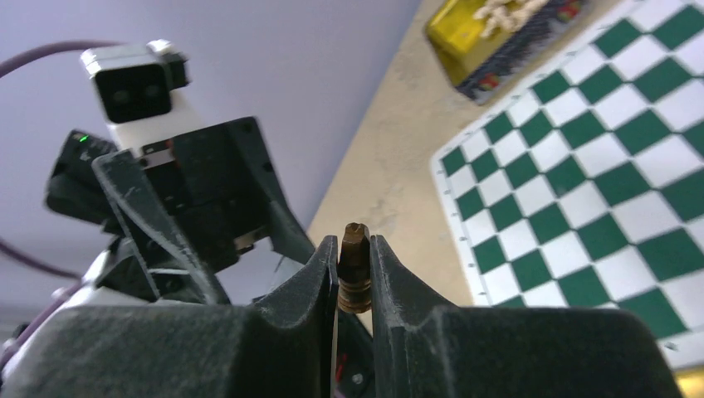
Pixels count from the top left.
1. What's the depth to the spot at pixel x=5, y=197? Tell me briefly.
Its depth is about 56.3 cm.
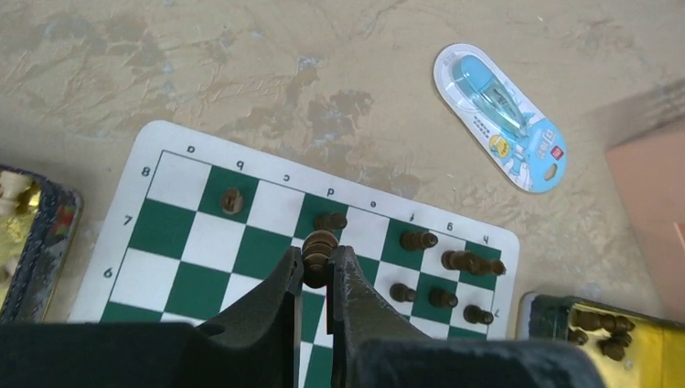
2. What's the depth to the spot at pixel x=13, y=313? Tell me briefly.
Its depth is about 21.7 cm.
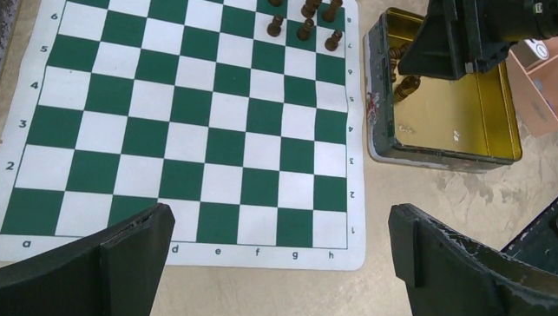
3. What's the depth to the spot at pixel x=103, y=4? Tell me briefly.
Its depth is about 37.9 cm.
